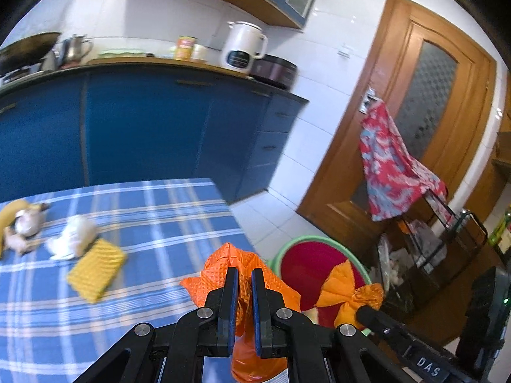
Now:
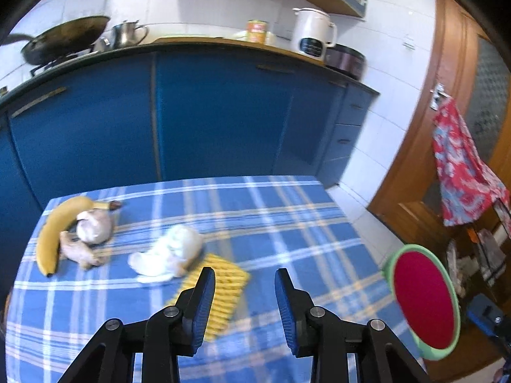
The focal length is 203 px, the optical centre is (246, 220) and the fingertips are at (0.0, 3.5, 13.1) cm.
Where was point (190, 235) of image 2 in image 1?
[82, 222]
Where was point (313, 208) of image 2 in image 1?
[198, 204]
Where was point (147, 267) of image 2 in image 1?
[56, 249]
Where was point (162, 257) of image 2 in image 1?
[66, 241]
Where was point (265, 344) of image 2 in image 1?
[134, 309]
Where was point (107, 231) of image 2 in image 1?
[36, 225]
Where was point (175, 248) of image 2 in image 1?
[73, 233]
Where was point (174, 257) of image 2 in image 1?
[73, 240]
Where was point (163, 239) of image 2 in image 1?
[67, 228]
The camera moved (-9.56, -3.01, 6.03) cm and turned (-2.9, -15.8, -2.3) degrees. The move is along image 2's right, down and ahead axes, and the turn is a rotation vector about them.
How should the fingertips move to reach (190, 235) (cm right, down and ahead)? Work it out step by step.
In image 1: (82, 222)
Lens distortion: too large to triangulate
Depth by eye ~ 18.6 cm
Right of the camera ~ -5.3 cm
Down from the camera ~ 1.5 cm
Offset = (right, down, depth) - fingertips = (-5.3, 1.5, 18.6) - (0.0, 3.5, 13.1) = (-5.3, -2.0, 5.5) cm
Is that point where the fingertips would close? no
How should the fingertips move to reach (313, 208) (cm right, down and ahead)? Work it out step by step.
In image 1: (198, 204)
Lens distortion: too large to triangulate
Depth by eye ~ 32.4 cm
Right of the camera ~ 11.2 cm
Down from the camera ~ -1.9 cm
Offset = (right, down, depth) - fingertips = (11.2, -1.9, 32.4) - (0.0, 3.5, 13.1) = (11.2, -5.4, 19.3) cm
Is that point where the fingertips would close? no
